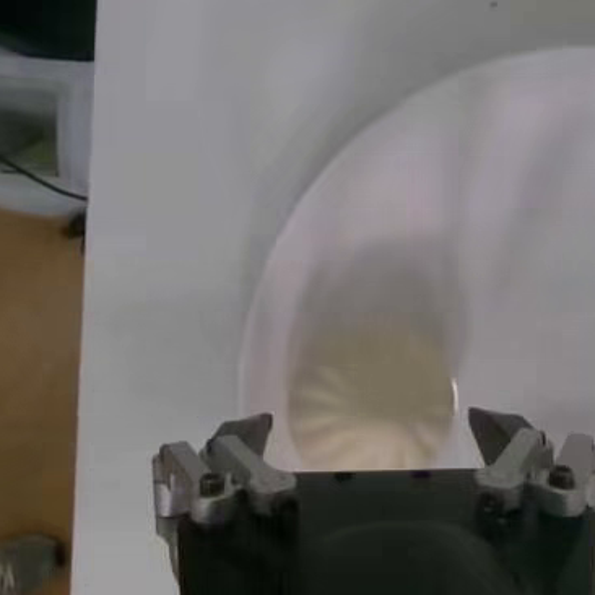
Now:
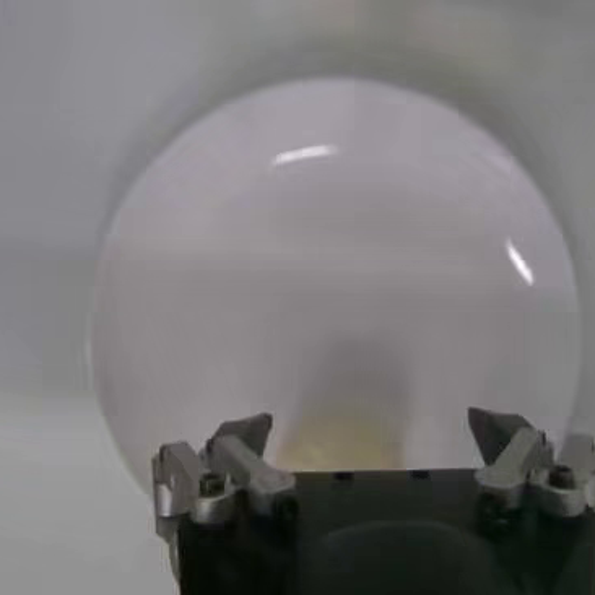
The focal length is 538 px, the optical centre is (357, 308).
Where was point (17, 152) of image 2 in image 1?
[138, 193]
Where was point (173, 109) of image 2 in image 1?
[317, 117]
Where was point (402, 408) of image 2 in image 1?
out of view
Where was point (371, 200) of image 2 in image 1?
[587, 215]
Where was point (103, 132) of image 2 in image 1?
[235, 157]
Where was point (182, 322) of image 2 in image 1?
[348, 393]
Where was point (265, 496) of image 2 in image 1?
on the gripper
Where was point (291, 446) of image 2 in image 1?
hidden
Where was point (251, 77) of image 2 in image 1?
[413, 61]
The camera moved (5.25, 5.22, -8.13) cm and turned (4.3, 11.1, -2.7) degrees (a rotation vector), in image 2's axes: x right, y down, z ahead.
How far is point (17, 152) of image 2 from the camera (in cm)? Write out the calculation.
Same point in image 1: (138, 193)
Lens distortion: small
Without the rotation = (138, 193) rotated by (-4.3, -11.1, 2.7) degrees = (14, 211)
Disparity in y = 211 - 152 = 59 px
Pixels from centre = 211 - 308 = -97 px
Depth = (focal length × move down - pixels from centre × move ahead) / disparity = (538 × 5.22 - (-97) × (-8.13)) / 59 = (2808.36 - 788.61) / 59 = 2019.75 / 59 = 34.2 cm
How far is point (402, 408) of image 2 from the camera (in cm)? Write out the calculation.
Same point in image 1: out of view, so can't triangulate
Estimated depth ≈ 37.0 cm
